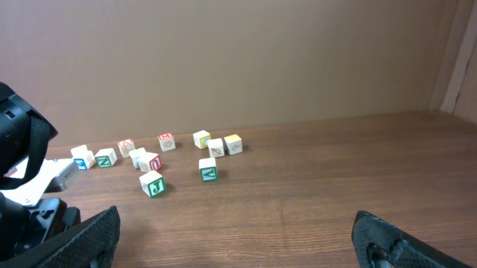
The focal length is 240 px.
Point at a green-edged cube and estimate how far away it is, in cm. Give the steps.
Location: (207, 167)
Edge pixels: (206, 159), (210, 181)
Size in the image = √((210 - 206)² + (181 - 159)²) = 22 px
Real size ≈ 4.1 cm
Depth = focal length · real size / size in the image = 240 · 4.1 / 22 = 44.7 cm
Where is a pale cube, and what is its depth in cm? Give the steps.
Location: (232, 140)
Edge pixels: (231, 135), (237, 152)
Size in the image = √((237 - 231)² + (152 - 135)²) = 18 px
Real size ≈ 3.8 cm
Depth = focal length · real size / size in the image = 240 · 3.8 / 18 = 50.7 cm
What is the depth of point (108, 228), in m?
0.087
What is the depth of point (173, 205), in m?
0.390
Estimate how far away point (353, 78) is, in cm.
60.0
